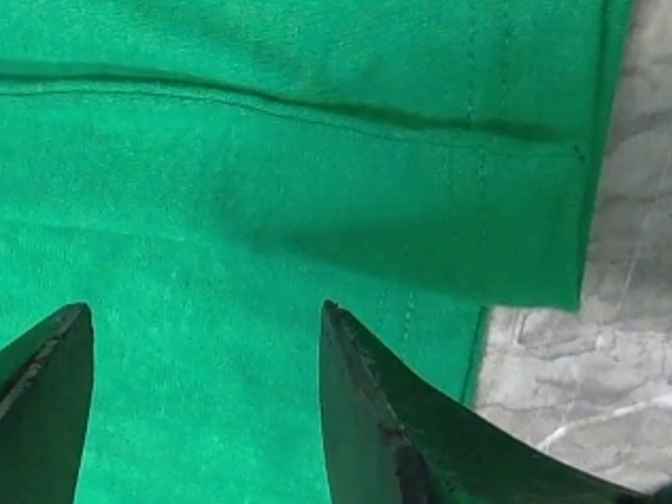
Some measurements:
Which one is less deep in the scene, point <449, 460> or point <113, 481>? Tell me briefly. It looks like point <449, 460> is nearer.
What is the true 3D distance from point <626, 309> to point <449, 460>? Tell me briefly. Somewhere around 9.9 cm.
Estimate how far from the lens point <220, 330> is. Tell me briefly. The camera is 19.0 cm from point <220, 330>.
Estimate the true distance between point <32, 351> and point <37, 358>. Tell me briefly. Roughly 0.3 cm.
Between point <32, 351> and point <109, 394>, which is at greater depth? Tell me briefly. Point <109, 394> sits farther back.
Tell me the distance from the viewpoint to point <626, 309>. Tell me briefly. 17.1 cm, roughly.
Depth to point <37, 358>, please. Tell me briefly. About 11.1 cm from the camera.
If I drew a straight line from point <220, 330> to point <109, 394>, how long would it be? Tell me briefly. 3.7 cm or so.
